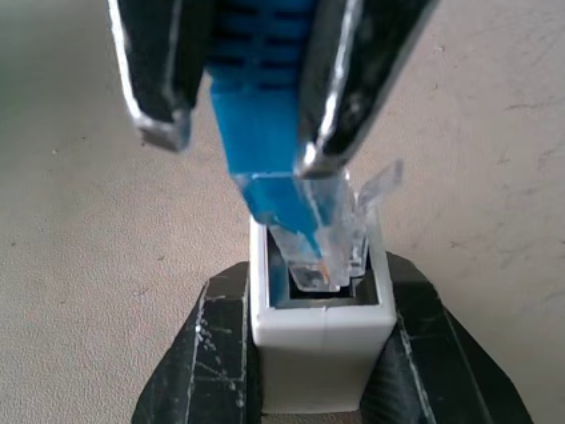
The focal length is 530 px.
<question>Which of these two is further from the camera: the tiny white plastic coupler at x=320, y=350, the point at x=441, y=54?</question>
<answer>It would be the point at x=441, y=54.</answer>
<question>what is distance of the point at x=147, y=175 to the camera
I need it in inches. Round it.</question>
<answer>Approximately 5 inches.</answer>
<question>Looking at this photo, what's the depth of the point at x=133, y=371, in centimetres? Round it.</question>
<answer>Its depth is about 9 centimetres.</answer>
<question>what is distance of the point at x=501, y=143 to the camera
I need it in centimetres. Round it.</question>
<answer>It's about 12 centimetres away.</answer>
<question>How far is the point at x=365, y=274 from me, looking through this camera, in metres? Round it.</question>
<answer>Looks like 0.07 metres.</answer>
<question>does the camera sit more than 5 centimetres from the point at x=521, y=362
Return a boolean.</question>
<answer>true</answer>
